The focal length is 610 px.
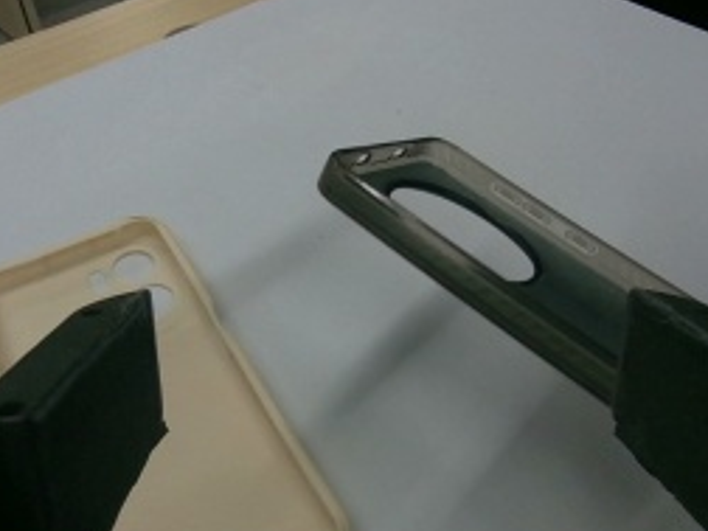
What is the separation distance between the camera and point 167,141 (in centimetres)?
31.8

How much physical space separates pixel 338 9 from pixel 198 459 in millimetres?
330

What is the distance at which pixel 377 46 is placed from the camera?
39.6 cm

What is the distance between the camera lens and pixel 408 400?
229mm

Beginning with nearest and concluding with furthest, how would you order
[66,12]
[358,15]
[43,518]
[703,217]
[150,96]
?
1. [43,518]
2. [703,217]
3. [150,96]
4. [358,15]
5. [66,12]

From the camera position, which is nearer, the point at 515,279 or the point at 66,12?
the point at 515,279

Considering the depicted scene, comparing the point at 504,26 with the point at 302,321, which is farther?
the point at 504,26

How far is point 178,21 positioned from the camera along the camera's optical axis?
0.44 meters

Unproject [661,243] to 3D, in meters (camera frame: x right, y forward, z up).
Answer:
(0.148, 0.296, 0.011)

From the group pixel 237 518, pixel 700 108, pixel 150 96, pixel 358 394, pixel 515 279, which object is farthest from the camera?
pixel 700 108

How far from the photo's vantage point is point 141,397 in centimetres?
9.0

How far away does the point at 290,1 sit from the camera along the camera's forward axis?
428 millimetres

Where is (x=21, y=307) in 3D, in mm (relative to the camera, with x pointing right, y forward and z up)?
(-133, 239, -17)

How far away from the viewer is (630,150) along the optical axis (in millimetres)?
342

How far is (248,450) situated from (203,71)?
243mm

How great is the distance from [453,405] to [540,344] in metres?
0.09

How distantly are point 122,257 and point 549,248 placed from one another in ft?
0.57

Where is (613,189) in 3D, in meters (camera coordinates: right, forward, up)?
(0.135, 0.320, 0.039)

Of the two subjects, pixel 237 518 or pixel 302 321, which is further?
pixel 302 321

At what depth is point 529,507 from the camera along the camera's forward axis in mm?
206

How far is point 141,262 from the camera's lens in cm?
26.1

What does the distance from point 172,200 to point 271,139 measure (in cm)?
6.7

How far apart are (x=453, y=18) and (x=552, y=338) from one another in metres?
0.34
